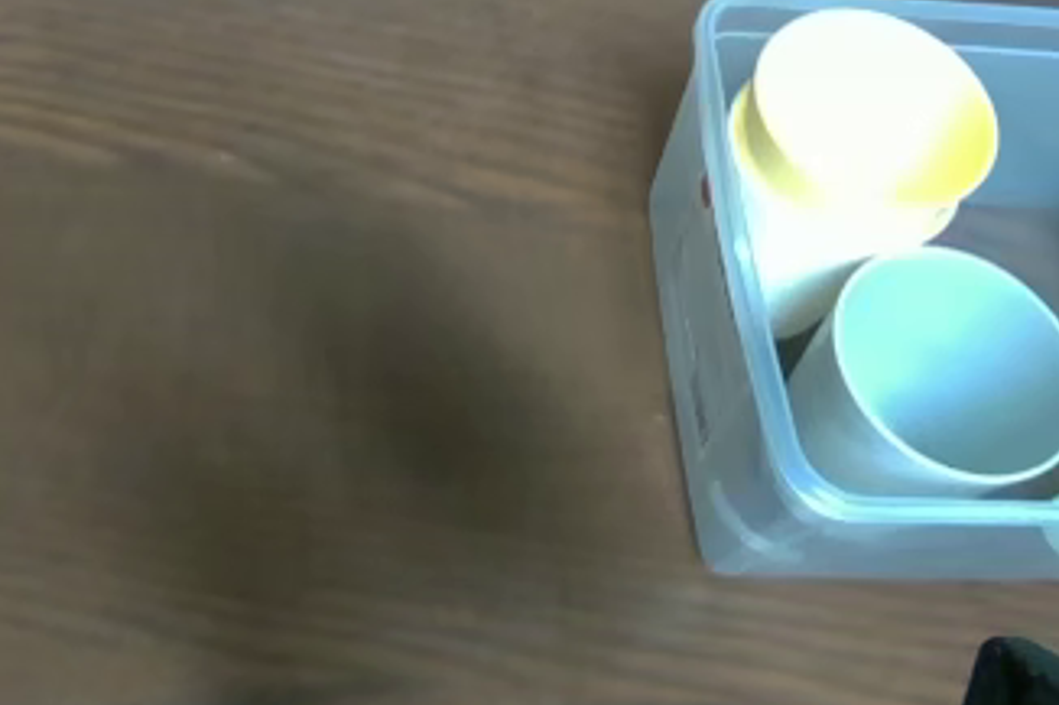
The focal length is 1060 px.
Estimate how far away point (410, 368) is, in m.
0.384
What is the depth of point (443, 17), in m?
0.467
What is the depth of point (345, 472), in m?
0.363
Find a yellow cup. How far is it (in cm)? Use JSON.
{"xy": [872, 125], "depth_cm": 33.3}
